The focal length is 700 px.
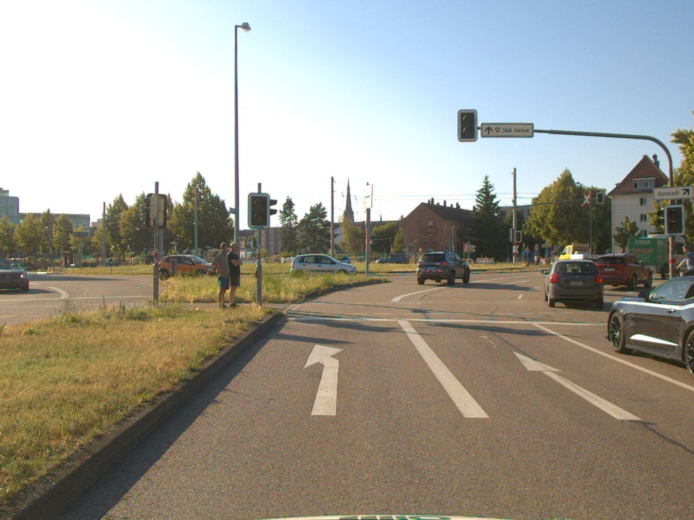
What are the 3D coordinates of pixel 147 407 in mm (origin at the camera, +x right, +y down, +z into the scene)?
(-1780, 1251, 6287)

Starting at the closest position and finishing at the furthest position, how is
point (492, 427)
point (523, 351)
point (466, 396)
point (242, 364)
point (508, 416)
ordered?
1. point (492, 427)
2. point (508, 416)
3. point (466, 396)
4. point (242, 364)
5. point (523, 351)

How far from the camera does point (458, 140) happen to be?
22.8m

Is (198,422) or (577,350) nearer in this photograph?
(198,422)

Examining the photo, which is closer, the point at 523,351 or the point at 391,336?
the point at 523,351

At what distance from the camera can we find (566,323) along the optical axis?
53.9 feet

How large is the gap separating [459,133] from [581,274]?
226 inches

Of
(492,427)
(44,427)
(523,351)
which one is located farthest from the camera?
(523,351)

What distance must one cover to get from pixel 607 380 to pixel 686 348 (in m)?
1.99

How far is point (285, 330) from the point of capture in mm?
14141

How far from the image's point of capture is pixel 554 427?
6.33 metres

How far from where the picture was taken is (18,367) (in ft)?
27.0

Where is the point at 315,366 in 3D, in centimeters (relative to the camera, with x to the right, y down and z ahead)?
(-42, 139, 963)

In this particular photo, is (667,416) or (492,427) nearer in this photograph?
(492,427)

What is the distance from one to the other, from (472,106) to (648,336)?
13.9m

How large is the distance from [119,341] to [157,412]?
5097mm

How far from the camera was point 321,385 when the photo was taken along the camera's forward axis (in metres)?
8.29

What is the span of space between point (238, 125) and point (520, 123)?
33.6ft

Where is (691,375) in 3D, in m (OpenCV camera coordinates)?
(4.67, 1.50, 9.43)

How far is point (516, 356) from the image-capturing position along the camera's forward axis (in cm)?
1094

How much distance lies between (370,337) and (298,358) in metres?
3.11

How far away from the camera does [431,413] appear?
693 cm

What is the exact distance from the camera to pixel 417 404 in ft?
24.1
